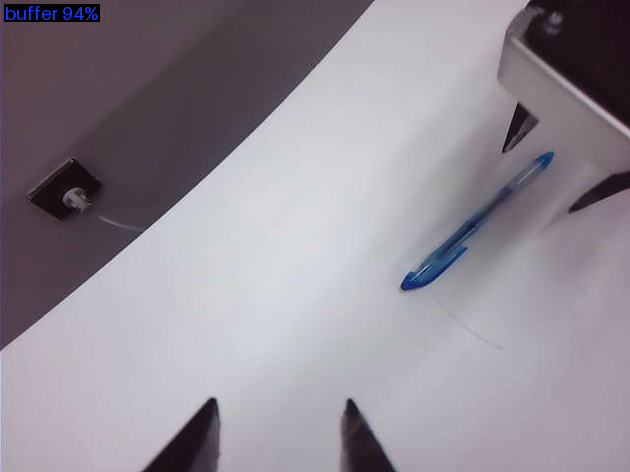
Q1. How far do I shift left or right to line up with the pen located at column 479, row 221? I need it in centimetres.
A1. 11.8 to the right

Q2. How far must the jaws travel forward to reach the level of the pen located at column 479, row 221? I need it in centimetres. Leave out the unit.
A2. 22.0

